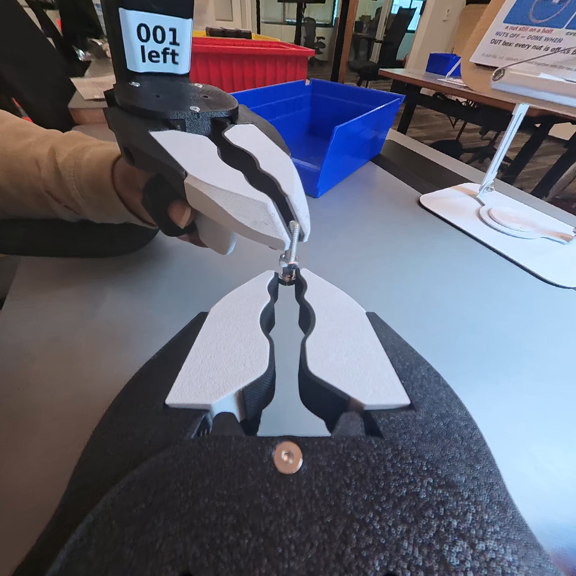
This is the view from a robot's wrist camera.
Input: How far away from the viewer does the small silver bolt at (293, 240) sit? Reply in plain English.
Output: That's 11.7 centimetres.
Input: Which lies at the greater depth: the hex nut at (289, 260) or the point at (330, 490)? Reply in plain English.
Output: That would be the hex nut at (289, 260).
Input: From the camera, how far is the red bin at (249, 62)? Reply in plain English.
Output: 66.4 centimetres from the camera.
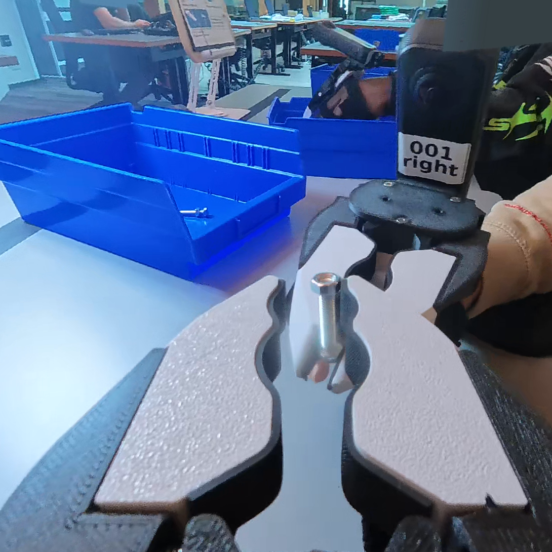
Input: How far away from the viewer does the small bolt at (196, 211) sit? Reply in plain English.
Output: That's 52.6 centimetres.
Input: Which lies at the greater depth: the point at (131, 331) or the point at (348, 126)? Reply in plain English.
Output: That would be the point at (348, 126).
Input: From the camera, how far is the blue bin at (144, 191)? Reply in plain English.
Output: 36.4 centimetres from the camera.
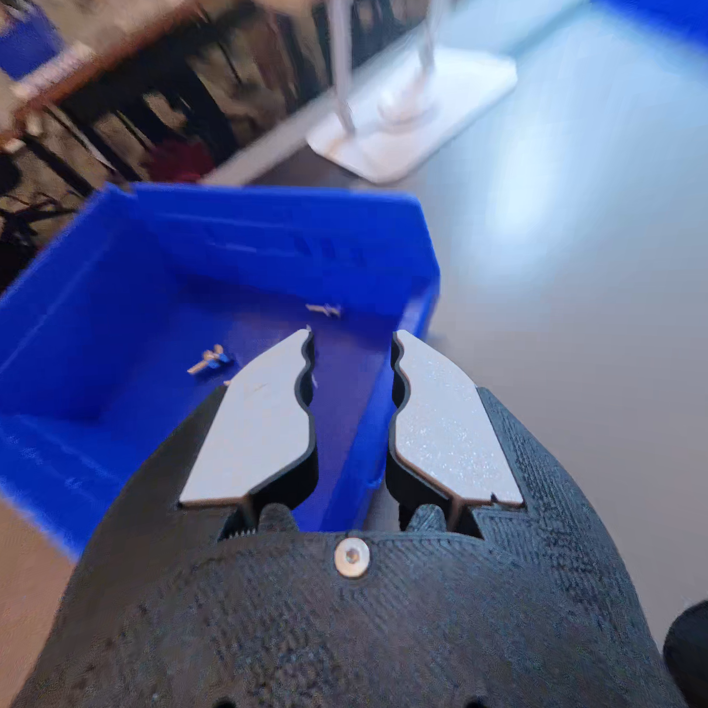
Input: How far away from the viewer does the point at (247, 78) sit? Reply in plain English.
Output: That's 222.6 centimetres.
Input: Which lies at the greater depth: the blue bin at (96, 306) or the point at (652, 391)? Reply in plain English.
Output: That would be the blue bin at (96, 306).
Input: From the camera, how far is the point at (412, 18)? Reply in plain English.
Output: 177.5 centimetres from the camera.
